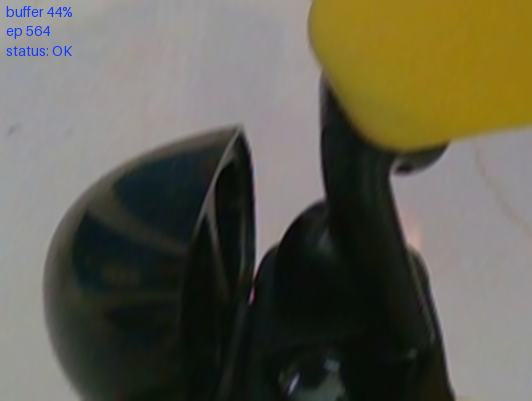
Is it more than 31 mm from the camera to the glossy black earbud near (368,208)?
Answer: yes
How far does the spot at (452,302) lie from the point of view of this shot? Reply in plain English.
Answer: I'd estimate 318 mm.
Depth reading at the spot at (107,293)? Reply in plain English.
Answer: Depth: 63 mm.
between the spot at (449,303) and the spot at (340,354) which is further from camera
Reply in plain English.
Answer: The spot at (449,303), it's more distant.
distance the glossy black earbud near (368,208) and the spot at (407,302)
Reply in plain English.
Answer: I get 10 mm.
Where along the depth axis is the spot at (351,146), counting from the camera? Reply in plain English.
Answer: Around 71 mm.
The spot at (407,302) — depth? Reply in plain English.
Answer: Estimated at 75 mm.
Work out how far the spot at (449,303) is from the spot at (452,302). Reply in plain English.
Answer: About 3 mm.
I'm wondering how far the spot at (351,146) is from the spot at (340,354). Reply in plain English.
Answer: Approximately 20 mm.
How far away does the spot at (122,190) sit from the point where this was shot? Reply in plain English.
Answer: It's roughly 71 mm from the lens.
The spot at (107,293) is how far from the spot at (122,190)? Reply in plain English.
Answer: I'd say 12 mm.
